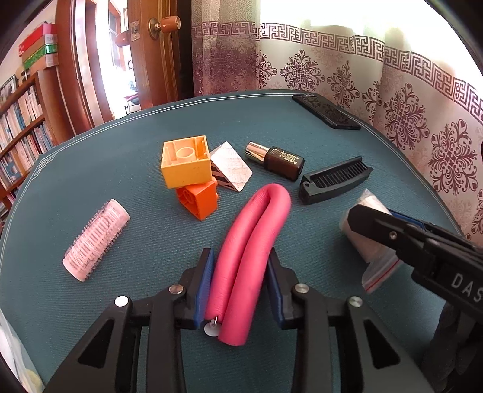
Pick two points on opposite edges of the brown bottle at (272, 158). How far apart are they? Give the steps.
Real span ≈ 2.6 cm
Opposite edges: (268, 170), (278, 147)
Span in pixels = sqrt((278 - 268)^2 + (170 - 147)^2) = 25 px
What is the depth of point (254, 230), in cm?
11.3
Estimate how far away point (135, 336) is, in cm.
5.6
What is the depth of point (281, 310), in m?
0.07
